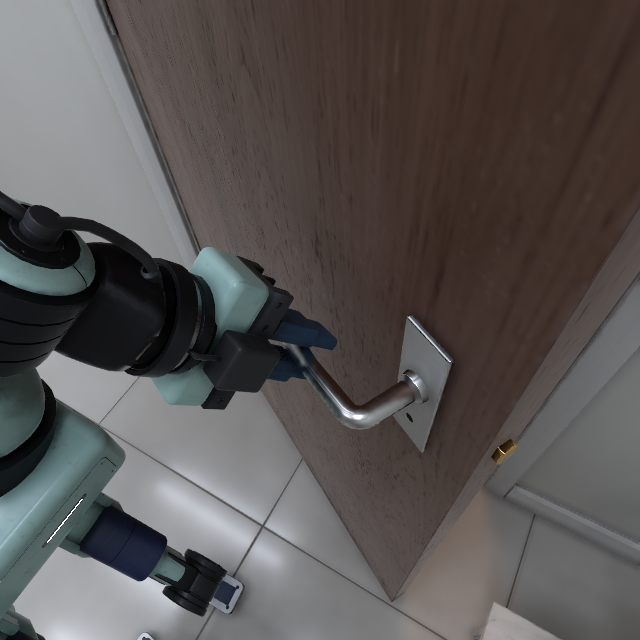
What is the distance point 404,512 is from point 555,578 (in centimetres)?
82.9

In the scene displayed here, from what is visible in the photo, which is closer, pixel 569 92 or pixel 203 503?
pixel 569 92

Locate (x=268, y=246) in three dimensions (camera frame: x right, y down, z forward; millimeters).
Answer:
(-58, -83, 539)

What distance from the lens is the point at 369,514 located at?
80.5 cm

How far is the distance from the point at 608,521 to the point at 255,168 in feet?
3.735

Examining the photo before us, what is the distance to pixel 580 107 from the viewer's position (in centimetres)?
13.9

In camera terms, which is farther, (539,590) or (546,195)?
(539,590)

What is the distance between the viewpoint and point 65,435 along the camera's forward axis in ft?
1.778

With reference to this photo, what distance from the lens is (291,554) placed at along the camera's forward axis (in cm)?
121.2

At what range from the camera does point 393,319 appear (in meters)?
0.330

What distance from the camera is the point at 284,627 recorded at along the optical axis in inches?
44.19

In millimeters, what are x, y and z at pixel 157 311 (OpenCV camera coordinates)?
(-84, -4, 247)

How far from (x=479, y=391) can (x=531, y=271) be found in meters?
0.103

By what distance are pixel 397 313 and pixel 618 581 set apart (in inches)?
47.90

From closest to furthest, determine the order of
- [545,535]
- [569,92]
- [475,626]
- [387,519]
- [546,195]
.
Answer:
[569,92]
[546,195]
[387,519]
[475,626]
[545,535]

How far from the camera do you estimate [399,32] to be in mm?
190

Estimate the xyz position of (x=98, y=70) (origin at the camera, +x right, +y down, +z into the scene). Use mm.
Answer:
(-375, -422, 809)

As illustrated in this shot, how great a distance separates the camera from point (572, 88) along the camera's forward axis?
13.9 cm

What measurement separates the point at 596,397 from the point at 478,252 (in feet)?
2.342

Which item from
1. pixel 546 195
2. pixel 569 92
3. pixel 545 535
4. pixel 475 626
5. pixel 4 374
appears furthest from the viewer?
pixel 545 535

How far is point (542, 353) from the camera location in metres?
0.207

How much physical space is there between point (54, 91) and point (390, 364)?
920mm
